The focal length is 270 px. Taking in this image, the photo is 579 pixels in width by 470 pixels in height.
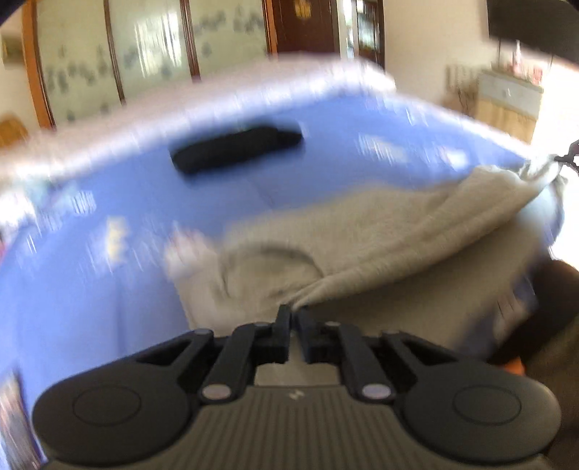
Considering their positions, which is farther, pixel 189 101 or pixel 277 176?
pixel 189 101

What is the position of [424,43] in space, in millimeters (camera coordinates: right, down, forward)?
(945, -1508, 1387)

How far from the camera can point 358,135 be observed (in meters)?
0.616

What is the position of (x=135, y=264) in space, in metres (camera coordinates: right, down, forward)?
(-0.217, 0.023, 0.317)

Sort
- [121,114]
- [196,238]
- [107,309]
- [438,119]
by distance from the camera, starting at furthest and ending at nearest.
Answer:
[121,114] > [438,119] > [196,238] > [107,309]

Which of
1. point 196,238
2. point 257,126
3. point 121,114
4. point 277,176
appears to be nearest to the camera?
point 196,238

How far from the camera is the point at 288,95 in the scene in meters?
0.825

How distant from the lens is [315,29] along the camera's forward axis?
1.994 metres

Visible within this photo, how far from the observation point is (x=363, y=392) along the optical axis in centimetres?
5.8

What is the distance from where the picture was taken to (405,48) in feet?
5.129

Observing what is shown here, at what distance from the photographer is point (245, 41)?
5.427 ft

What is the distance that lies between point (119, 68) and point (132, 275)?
201.5cm

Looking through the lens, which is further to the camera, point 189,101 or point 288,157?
point 189,101

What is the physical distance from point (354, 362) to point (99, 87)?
7.486ft

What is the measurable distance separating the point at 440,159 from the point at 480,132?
42.7 cm

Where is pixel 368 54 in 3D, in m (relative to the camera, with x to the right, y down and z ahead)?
(0.784, -2.115, 2.311)

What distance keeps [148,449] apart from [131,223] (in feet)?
1.457

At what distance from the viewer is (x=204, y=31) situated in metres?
1.459

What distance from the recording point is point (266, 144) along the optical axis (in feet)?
1.641

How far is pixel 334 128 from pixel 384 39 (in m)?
1.864

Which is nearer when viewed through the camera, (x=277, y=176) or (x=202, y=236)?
(x=202, y=236)

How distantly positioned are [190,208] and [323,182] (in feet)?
0.732

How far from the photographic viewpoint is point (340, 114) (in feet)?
2.486
